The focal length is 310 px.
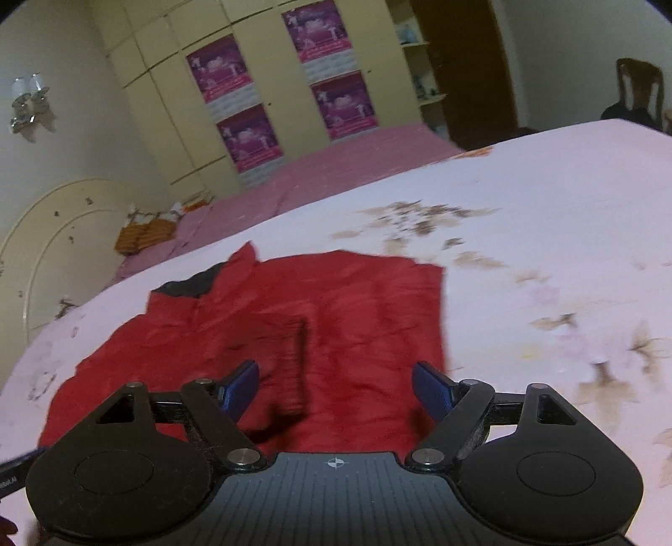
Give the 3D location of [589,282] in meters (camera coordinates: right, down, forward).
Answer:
(0.217, -0.005, 0.210)

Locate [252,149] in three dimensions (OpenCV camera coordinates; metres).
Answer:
(-0.610, -0.976, 2.019)

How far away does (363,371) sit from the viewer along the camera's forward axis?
0.226 meters

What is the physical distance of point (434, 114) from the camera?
2.232 m

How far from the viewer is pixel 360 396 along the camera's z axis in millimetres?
210

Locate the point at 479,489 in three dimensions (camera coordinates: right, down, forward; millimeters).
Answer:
(27, 39, 47)

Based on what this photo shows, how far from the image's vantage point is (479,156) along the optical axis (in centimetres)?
46.8

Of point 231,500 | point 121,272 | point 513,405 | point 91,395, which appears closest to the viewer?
point 231,500

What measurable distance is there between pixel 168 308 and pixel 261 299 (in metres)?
0.146

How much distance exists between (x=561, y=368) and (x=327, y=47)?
86.03 inches

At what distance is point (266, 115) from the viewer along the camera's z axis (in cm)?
188.3

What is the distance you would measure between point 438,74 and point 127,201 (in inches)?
97.12

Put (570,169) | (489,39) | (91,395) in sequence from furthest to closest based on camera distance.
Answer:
(489,39)
(570,169)
(91,395)

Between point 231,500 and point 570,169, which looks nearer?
point 231,500

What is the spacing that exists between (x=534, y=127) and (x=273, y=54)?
7.578ft

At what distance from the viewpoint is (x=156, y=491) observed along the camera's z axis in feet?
0.141

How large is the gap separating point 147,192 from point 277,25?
1.400 metres

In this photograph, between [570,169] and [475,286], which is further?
[570,169]

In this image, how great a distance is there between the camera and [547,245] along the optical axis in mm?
262

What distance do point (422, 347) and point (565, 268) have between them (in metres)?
0.156

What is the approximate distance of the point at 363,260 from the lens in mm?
330

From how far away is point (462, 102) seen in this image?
7.221 ft

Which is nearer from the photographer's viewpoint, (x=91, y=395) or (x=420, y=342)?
(x=420, y=342)
